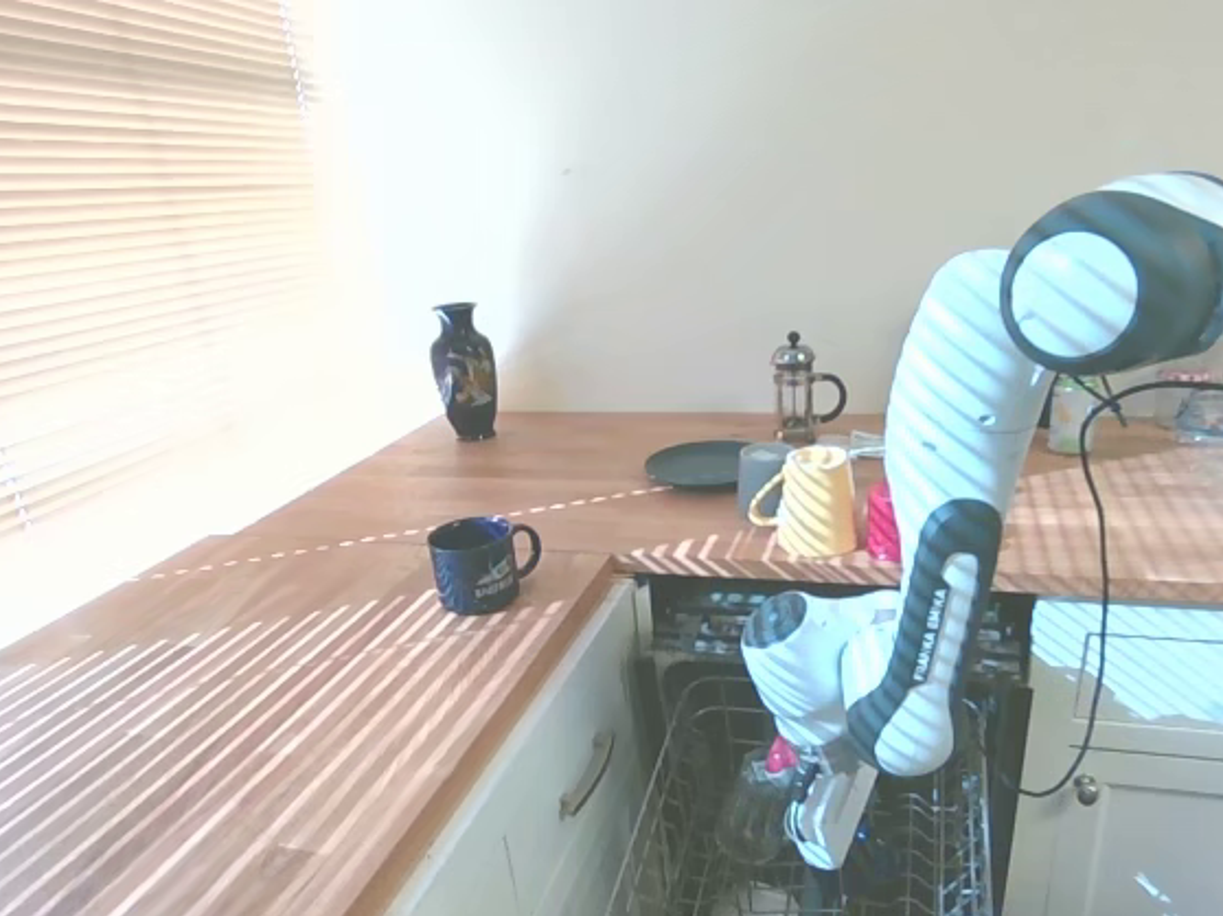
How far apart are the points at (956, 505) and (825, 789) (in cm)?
34.5
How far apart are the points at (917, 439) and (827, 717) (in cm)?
29.9
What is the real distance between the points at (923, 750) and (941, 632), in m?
0.106
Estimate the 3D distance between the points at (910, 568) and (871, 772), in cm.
34.0
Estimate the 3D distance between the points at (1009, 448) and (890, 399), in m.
0.093
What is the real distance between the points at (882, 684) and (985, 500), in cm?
16.9
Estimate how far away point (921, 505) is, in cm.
64.4
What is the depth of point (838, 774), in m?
0.853
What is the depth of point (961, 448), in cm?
62.8
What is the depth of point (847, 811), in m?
0.864
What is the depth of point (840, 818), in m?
0.854
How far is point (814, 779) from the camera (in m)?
0.840
